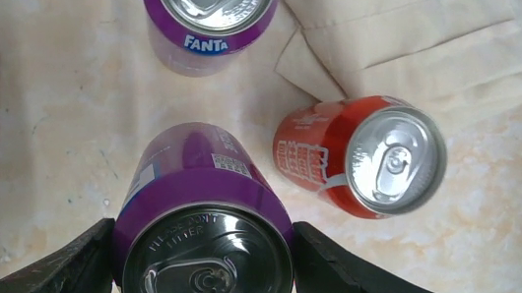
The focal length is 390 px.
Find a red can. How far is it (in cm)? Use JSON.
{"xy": [370, 152], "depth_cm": 18.5}
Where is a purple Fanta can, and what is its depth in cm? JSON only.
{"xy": [204, 230], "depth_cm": 11.5}
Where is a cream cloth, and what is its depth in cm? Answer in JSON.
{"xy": [421, 20], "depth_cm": 25.7}
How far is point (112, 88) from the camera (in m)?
0.273
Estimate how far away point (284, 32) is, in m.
0.285
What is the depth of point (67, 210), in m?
0.280
